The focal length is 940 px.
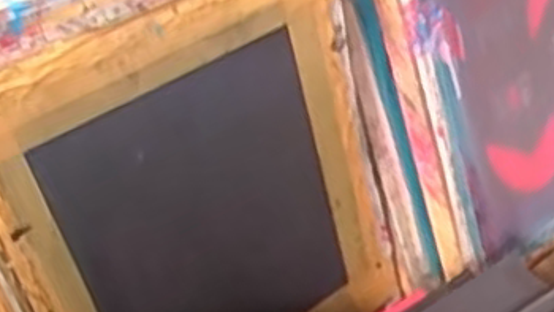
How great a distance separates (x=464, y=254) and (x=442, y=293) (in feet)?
0.266

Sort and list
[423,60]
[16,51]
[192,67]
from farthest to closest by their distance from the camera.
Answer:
[423,60] → [192,67] → [16,51]

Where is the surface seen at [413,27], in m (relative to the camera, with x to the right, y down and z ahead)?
(0.128, -0.120, 0.876)

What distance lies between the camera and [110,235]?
806mm

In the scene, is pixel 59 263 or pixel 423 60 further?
pixel 423 60

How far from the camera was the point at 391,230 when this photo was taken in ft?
3.250

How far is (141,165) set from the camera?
31.04 inches

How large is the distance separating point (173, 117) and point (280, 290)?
235 millimetres

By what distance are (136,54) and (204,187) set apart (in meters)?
0.152

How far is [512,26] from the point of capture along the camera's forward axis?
95.1 cm

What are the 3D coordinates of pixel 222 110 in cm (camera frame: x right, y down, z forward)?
(-4.5, -3.9, 81.3)

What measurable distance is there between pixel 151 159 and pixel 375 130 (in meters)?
0.244

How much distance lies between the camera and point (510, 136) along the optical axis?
991 mm

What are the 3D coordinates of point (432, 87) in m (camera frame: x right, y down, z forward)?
(0.151, -0.066, 0.905)

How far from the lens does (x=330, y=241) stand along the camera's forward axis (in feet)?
3.125

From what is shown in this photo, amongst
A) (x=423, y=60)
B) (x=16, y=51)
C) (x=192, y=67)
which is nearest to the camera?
(x=16, y=51)

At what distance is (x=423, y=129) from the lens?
3.044ft

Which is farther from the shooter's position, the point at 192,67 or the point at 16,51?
the point at 192,67

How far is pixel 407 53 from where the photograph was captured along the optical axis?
0.890m

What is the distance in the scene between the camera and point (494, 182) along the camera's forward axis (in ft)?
3.243

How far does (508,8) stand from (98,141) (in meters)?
0.438

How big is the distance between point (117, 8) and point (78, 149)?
0.369ft
